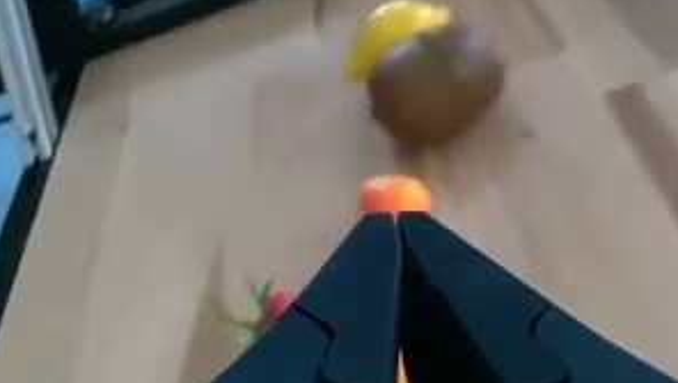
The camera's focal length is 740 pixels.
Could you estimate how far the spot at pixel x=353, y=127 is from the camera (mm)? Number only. 391
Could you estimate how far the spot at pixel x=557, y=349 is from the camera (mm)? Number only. 67
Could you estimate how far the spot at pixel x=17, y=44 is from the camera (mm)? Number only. 489
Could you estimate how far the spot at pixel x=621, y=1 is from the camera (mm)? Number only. 385
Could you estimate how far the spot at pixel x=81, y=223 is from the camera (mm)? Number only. 417
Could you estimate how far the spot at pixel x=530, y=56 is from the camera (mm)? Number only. 381
